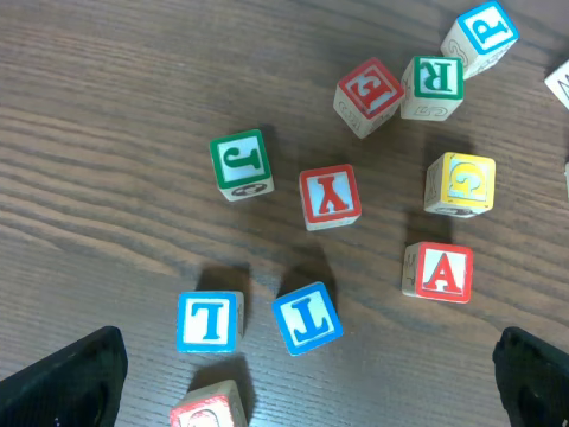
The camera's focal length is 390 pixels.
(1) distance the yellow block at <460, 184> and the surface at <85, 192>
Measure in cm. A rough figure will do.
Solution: about 23 cm
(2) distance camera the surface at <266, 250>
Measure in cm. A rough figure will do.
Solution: about 24 cm
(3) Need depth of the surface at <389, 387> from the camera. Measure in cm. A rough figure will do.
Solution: about 22 cm
